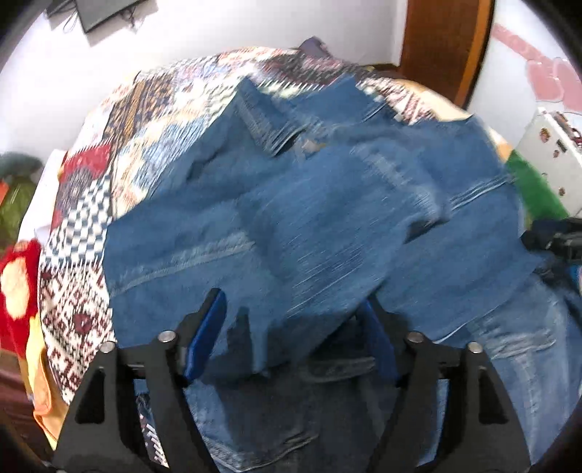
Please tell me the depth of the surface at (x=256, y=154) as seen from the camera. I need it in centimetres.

Estimated at 21.7 centimetres.

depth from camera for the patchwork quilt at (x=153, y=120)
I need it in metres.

About 0.288 metres from the camera.

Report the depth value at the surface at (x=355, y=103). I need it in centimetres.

Close to 24.2 centimetres.

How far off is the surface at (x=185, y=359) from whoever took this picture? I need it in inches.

The depth is 2.5 inches.

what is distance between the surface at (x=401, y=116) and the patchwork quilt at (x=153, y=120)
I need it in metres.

About 0.396 metres, straight-line.

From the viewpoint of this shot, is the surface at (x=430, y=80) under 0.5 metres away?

No.

